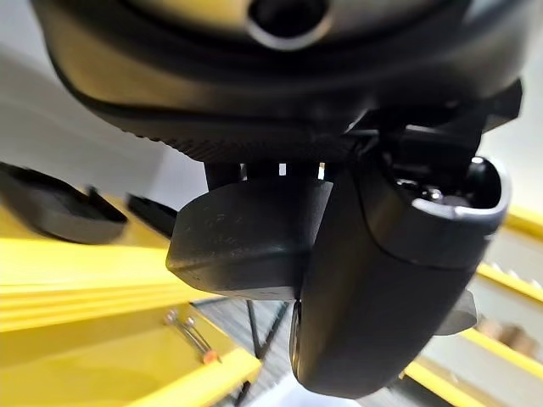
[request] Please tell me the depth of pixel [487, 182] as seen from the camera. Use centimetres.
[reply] I'd estimate 6.3 centimetres.
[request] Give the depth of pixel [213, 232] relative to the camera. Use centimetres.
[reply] Somewhere near 10.6 centimetres.
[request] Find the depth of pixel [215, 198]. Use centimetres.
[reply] Maybe 11.1 centimetres.
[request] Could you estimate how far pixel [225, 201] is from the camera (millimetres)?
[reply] 108 millimetres, roughly.
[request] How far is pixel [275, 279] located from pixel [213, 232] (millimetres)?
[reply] Around 32 millimetres.
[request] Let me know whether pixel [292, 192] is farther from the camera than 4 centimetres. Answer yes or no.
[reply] yes
